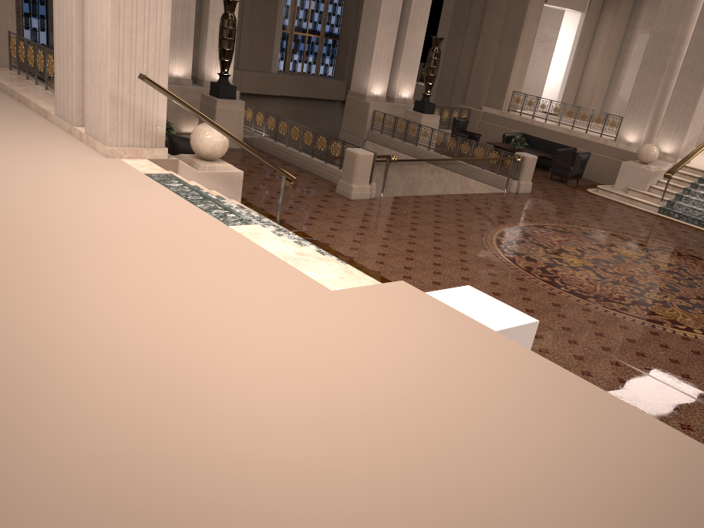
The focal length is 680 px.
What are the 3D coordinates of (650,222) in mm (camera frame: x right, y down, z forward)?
(6399, -878, 14741)

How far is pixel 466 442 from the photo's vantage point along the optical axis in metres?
3.51

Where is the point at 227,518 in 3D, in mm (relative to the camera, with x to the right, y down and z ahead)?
(-508, 1030, 2667)

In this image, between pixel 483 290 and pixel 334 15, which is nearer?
pixel 483 290

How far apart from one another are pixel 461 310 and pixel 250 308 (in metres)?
1.95

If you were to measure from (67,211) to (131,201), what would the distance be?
2.31ft

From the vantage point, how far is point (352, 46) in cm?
2600

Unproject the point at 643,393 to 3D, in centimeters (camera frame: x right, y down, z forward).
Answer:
(291, 129, 668)

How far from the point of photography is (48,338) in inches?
150

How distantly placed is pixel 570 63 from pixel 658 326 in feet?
56.4

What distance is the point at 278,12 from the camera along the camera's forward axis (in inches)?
934

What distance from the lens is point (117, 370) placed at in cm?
361

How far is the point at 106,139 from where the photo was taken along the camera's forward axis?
26.0ft

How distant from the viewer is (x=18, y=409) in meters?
3.13

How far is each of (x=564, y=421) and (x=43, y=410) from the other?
2806mm

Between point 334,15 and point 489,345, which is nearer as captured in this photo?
point 489,345

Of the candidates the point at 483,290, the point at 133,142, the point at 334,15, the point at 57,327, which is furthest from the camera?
the point at 334,15

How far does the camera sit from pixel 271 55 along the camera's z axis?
78.7ft

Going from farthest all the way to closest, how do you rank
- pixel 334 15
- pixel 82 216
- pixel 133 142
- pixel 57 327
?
pixel 334 15, pixel 133 142, pixel 82 216, pixel 57 327

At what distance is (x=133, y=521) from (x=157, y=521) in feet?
0.30

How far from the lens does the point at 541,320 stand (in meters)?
8.13

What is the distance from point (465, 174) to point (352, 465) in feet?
44.6

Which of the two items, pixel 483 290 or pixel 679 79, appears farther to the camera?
pixel 679 79
